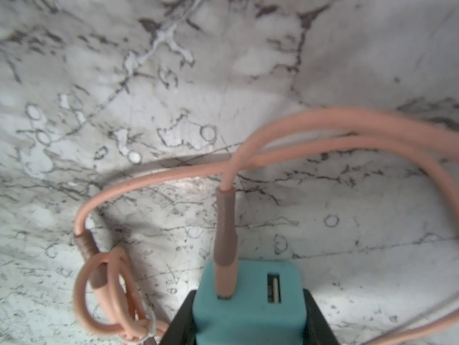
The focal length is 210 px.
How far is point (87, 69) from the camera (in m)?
0.064
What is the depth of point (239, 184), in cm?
7.7
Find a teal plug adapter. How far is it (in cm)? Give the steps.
Pixel: (250, 327)
Endpoints: (194, 320), (306, 320)
Size in pixels = 306 - 194 = 112 px
True size ~ 4.0 cm
Distance from the camera = focal length * true size / size in pixels = 210 * 4.0 / 112 = 7.5 cm
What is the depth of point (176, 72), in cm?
6.2
